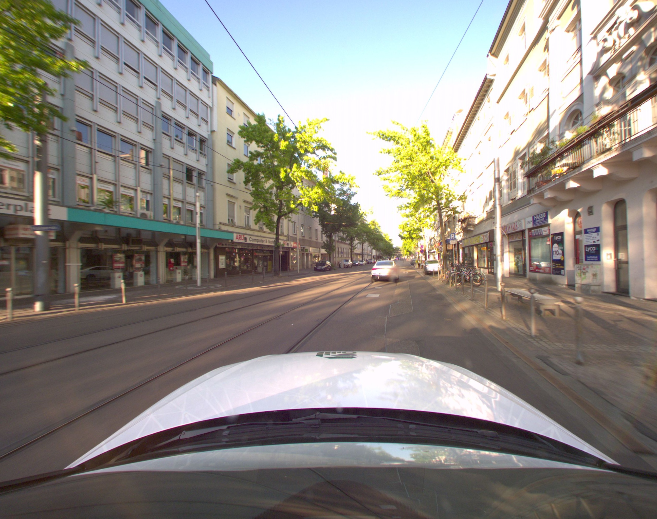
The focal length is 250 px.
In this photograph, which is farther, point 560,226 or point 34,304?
point 560,226

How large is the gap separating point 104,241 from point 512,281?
78.7 feet

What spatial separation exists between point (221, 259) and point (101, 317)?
51.4 ft

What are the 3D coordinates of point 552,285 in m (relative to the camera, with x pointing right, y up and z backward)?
(10.78, -1.32, -12.08)

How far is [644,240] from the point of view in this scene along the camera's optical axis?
7.56m

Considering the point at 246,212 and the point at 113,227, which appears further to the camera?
the point at 246,212

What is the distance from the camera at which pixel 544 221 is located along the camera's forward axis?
1250 centimetres

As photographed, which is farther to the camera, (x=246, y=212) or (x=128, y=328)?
(x=246, y=212)

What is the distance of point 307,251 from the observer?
41510 millimetres

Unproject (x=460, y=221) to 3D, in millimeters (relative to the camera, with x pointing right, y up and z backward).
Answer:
(14079, 3950, -27167)

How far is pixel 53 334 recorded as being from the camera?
213 inches

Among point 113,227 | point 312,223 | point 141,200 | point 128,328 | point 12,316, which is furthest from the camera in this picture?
point 312,223

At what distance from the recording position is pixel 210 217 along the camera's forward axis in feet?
70.1

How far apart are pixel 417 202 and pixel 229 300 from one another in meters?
19.0

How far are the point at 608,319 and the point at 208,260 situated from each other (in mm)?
23078

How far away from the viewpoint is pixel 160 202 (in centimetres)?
1693

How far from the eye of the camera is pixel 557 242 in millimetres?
11682

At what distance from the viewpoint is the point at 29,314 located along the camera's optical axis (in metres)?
7.88

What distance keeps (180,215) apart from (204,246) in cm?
320

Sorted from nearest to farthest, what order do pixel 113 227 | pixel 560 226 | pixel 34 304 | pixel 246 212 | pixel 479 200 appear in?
1. pixel 34 304
2. pixel 560 226
3. pixel 113 227
4. pixel 479 200
5. pixel 246 212

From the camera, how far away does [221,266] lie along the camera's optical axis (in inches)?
882

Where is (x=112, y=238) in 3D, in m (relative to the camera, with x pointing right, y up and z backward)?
(-13.06, 1.14, -14.58)

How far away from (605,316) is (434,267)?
687 inches
